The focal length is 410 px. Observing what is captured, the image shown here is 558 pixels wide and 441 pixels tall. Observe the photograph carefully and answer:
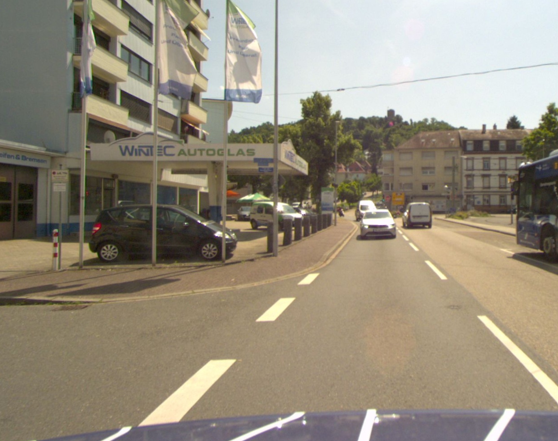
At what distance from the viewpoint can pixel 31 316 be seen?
8204 millimetres

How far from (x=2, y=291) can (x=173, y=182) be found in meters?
21.3

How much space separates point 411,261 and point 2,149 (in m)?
16.8

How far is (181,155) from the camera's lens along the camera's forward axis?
20545 mm

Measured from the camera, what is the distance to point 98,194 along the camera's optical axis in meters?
24.3

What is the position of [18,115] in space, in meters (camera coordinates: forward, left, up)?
(22.37, 11.62, 5.00)

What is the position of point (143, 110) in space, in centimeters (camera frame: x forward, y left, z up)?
(2894, 814, 716)

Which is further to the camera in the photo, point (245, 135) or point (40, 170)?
point (245, 135)

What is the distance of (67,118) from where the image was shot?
21.9 m

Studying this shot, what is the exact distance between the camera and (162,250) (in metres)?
12.3

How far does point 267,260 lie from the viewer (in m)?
12.7

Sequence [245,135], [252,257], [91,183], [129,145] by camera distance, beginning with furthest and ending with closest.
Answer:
[245,135] > [91,183] > [129,145] > [252,257]

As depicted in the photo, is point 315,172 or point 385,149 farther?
point 385,149

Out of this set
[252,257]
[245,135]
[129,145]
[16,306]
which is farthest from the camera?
[245,135]

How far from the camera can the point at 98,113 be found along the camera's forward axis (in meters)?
22.9

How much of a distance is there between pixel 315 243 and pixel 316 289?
942 cm

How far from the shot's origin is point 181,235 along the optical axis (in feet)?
40.3

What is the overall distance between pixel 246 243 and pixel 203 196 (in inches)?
1001

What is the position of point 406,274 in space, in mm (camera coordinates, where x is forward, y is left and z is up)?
(9658, -3209, -1331)

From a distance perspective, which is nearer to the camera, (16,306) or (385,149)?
(16,306)

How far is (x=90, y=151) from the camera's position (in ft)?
70.7

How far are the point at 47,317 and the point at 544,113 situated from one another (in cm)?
4417

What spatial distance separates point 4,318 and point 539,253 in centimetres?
1175
